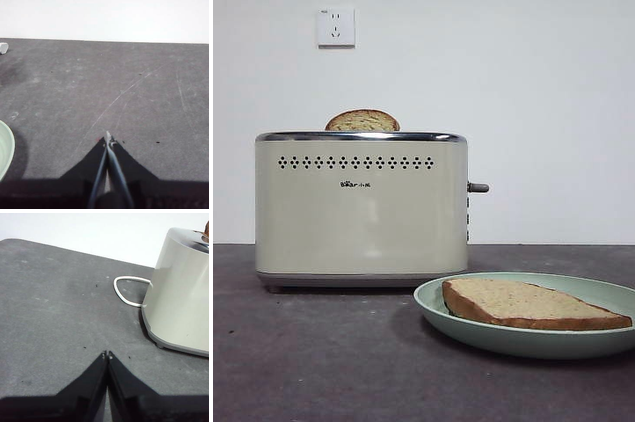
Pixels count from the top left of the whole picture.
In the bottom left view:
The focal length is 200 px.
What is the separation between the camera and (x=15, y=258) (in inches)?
22.19

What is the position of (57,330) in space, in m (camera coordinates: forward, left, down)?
(0.336, 0.080, 0.023)

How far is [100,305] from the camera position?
0.432 metres

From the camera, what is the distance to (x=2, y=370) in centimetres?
25.3

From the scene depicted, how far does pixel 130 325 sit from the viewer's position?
0.392 m

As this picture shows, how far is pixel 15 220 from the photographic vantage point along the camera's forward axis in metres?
0.675

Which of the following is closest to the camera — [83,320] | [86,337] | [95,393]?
[95,393]

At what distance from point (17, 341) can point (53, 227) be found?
52.3 centimetres

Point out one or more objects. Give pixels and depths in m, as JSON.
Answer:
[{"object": "toaster", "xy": [199, 299], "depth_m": 0.281}]

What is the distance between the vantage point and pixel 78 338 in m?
0.330

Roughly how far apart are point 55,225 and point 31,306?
426 mm

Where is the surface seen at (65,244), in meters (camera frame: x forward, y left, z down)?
(0.718, 0.140, -0.263)

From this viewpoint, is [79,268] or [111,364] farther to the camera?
[79,268]

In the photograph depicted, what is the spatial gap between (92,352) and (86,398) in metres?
0.241

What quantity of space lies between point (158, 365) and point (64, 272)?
36.2 cm

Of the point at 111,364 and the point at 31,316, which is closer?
the point at 111,364

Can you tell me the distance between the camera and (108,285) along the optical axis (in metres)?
0.531

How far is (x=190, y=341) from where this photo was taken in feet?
1.057
